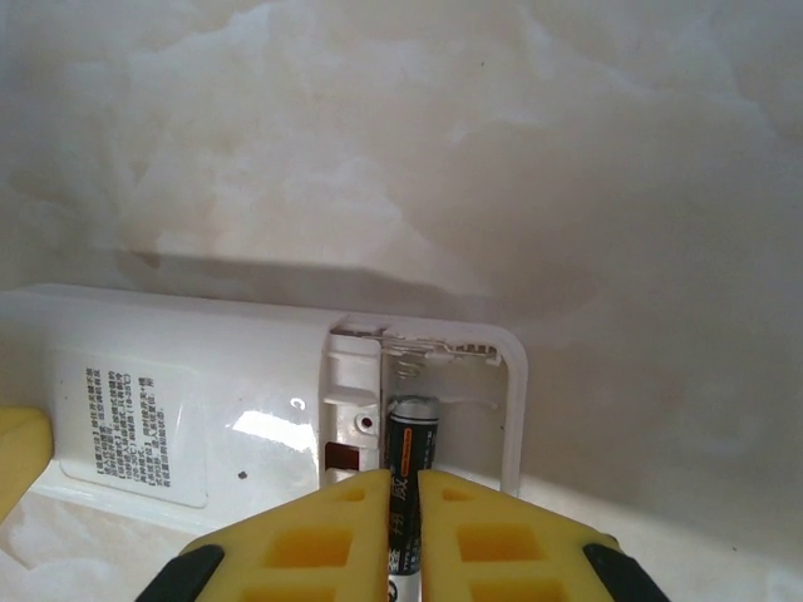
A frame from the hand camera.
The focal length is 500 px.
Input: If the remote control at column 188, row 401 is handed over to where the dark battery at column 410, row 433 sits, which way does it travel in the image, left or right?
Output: right
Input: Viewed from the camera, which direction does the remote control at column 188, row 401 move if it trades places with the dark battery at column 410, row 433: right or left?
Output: right
